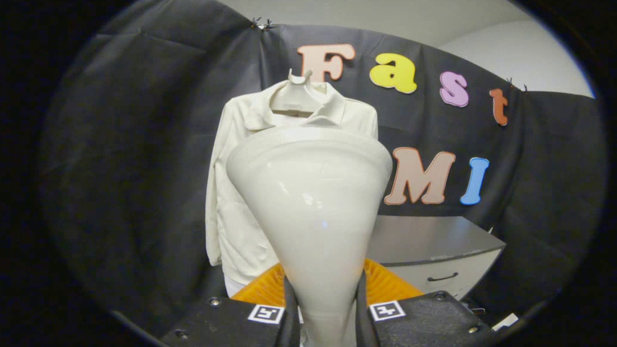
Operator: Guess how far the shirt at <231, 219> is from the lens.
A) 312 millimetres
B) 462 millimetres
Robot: B
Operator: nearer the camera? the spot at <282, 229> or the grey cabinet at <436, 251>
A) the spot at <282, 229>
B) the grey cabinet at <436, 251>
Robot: A
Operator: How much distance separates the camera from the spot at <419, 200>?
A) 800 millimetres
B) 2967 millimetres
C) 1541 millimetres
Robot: A
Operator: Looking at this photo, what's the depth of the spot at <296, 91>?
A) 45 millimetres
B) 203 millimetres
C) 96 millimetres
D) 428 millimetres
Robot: D
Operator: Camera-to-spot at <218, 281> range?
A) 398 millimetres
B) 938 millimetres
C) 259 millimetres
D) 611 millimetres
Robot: D
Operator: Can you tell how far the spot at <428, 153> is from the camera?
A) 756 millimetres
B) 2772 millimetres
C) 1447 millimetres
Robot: A
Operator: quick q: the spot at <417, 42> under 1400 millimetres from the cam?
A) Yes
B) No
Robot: A
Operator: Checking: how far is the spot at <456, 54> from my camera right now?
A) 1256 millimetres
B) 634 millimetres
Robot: B
